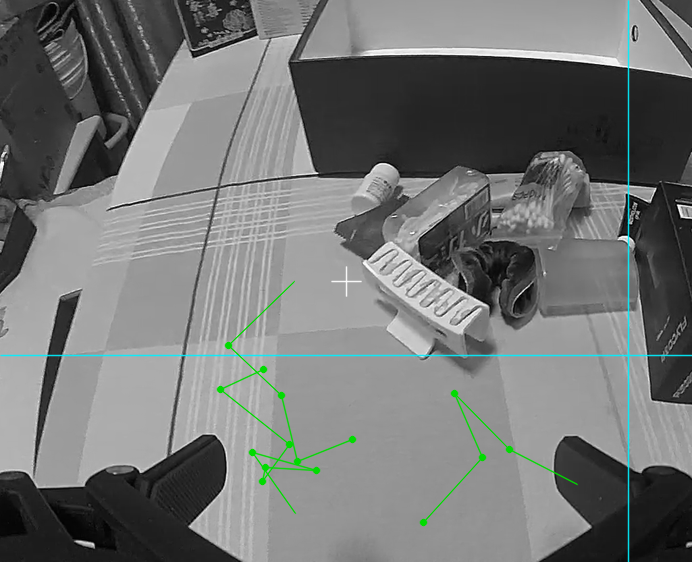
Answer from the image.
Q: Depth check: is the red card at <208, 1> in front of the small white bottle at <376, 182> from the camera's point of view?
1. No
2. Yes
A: 1
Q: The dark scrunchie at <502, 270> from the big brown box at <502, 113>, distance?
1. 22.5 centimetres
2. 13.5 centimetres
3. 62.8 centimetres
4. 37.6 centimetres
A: 2
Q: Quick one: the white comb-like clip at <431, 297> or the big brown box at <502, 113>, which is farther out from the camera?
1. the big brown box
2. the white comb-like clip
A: 1
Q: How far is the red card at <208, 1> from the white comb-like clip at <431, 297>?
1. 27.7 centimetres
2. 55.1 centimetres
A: 2
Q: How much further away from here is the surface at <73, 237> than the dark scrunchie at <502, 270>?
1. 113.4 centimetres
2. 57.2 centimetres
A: 2
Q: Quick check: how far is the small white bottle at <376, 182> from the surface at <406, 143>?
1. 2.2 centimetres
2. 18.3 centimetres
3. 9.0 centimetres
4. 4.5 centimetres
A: 4
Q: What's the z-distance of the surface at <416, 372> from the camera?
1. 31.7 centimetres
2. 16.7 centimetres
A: 1
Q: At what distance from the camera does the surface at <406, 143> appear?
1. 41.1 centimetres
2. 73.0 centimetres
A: 1
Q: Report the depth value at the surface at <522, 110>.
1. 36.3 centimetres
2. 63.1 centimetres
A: 1
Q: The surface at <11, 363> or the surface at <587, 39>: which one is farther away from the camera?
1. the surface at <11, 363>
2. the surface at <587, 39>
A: 1
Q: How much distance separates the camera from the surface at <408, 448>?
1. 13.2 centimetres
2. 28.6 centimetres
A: 2
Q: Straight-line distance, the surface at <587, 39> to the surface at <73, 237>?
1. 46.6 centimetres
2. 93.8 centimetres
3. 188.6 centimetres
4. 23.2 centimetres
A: 2
